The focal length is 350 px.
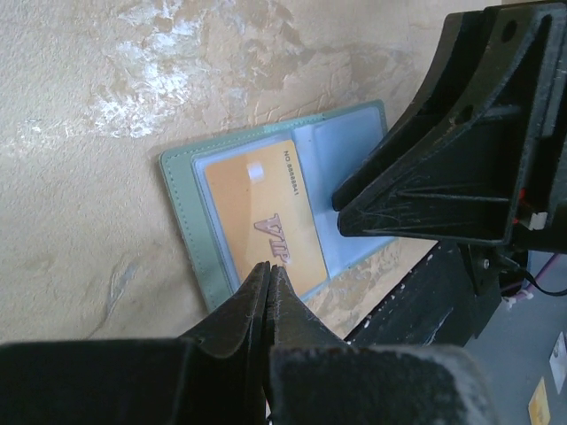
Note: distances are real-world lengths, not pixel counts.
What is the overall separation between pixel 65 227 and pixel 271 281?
0.284 feet

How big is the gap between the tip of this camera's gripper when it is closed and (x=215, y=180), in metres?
0.054

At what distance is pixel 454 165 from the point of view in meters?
0.161

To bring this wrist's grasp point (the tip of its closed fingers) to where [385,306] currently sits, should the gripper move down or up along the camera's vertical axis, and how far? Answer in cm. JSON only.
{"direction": "down", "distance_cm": 4.5}

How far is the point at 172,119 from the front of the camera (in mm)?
159

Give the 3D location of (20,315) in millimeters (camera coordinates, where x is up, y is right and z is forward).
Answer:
(-38, -102, 129)

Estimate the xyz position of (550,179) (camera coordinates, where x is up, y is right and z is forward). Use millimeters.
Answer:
(16, 114, 149)

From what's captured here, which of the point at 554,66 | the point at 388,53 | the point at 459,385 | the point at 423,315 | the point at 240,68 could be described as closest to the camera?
the point at 459,385

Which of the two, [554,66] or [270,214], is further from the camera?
[270,214]

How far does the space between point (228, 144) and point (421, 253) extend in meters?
0.198

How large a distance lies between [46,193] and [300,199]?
120 mm

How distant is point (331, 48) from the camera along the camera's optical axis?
0.216m

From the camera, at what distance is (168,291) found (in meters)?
0.163

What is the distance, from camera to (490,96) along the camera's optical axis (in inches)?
5.30

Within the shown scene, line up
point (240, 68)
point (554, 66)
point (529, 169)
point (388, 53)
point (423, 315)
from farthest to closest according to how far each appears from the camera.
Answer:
point (423, 315) > point (388, 53) > point (240, 68) > point (529, 169) > point (554, 66)

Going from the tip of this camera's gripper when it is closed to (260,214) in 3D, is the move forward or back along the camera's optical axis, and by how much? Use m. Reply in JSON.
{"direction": "forward", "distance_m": 0.036}

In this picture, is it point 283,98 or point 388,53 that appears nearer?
point 283,98

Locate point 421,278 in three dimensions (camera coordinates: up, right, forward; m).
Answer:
(-0.053, 0.111, 0.289)

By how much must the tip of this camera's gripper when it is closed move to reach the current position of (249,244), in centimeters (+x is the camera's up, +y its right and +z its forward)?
(0.9, -1.3, 3.3)

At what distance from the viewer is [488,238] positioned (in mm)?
165

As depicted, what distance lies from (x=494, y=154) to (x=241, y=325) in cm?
14.0

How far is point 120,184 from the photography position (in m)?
0.148

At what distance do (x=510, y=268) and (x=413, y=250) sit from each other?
0.166m

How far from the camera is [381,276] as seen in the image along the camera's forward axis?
26.1 cm

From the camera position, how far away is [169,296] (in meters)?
0.164

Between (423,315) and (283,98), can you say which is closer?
(283,98)
